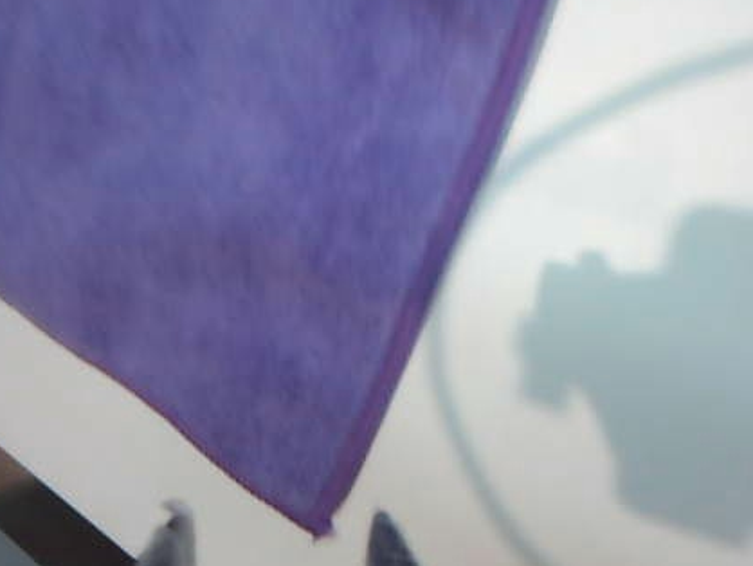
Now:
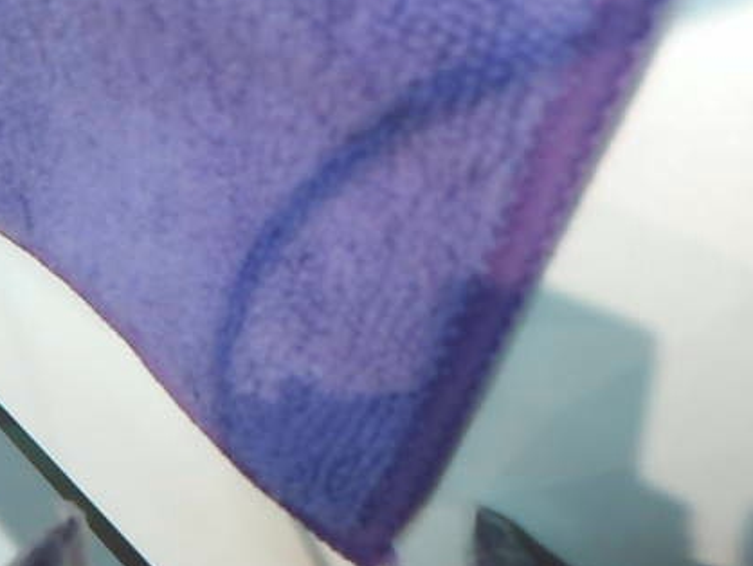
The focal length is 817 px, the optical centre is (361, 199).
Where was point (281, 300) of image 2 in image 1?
[275, 388]
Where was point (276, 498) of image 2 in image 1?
[265, 502]
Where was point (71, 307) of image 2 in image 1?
[121, 404]
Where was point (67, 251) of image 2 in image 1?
[132, 367]
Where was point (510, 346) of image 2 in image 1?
[391, 403]
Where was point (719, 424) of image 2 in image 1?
[477, 429]
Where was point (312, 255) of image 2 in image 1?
[293, 363]
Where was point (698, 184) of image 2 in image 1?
[463, 328]
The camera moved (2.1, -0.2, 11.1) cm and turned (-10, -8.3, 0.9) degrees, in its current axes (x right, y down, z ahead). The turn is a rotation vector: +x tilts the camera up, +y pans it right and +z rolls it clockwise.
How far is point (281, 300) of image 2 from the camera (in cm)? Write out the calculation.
Match in image 1: (275, 388)
Lens distortion: small
Corrected for the turn = (275, 388) rotated by (10, 8.3, -0.9) degrees = (396, 242)
Shift in x = 396 − 281 = 115 px
Pixels from centre = 396 − 361 = 35 px
Depth = (focal length × move right − pixels from centre × move ahead) / shift = (817 × 2.1 − 35 × 11.1) / 115 = (1715.7 − 388.5) / 115 = 1327.2 / 115 = 11.5 cm
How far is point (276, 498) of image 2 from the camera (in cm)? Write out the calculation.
Match in image 1: (265, 502)
Lens distortion: small
Corrected for the turn = (265, 502) rotated by (10, 8.3, -0.9) degrees = (389, 347)
Shift in y = 347 − 498 = -151 px
Pixels from centre = 347 − 199 = 148 px
Depth = (focal length × move down − pixels from centre × move ahead) / shift = (817 × (-0.2) − 148 × 11.1) / (-151) = (-163.4 − 1642.8) / (-151) = -1806.2 / (-151) = 12.0 cm
